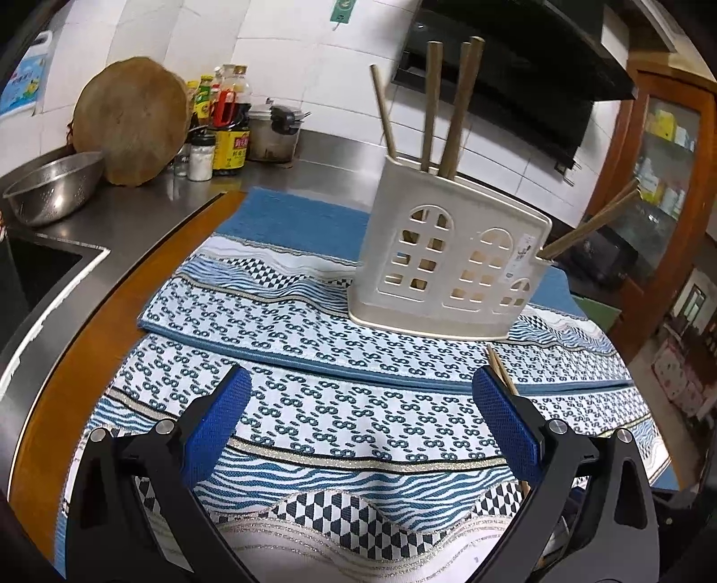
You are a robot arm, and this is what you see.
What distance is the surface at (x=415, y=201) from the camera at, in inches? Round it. 7
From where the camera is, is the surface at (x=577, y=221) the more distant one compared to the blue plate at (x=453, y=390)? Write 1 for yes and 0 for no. Not in view.
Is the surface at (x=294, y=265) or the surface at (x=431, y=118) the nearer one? surface at (x=431, y=118)
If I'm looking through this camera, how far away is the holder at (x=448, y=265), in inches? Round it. 9
